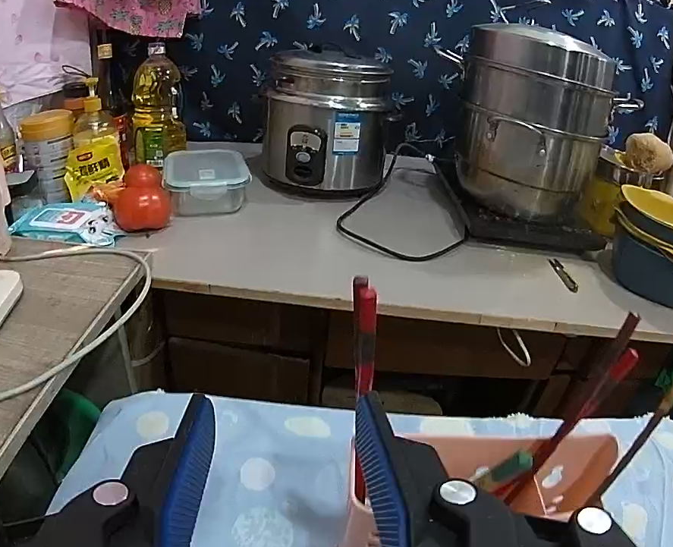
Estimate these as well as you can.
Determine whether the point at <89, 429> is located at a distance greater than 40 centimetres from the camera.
Yes
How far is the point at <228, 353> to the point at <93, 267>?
31.5 centimetres
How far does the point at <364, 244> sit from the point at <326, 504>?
43.8 centimetres
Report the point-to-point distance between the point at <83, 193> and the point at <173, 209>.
16.4 centimetres
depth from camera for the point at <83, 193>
70.3 centimetres
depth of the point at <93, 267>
54.5 centimetres
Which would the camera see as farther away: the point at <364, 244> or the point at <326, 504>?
The point at <364, 244>
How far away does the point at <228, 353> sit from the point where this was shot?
79.4 centimetres
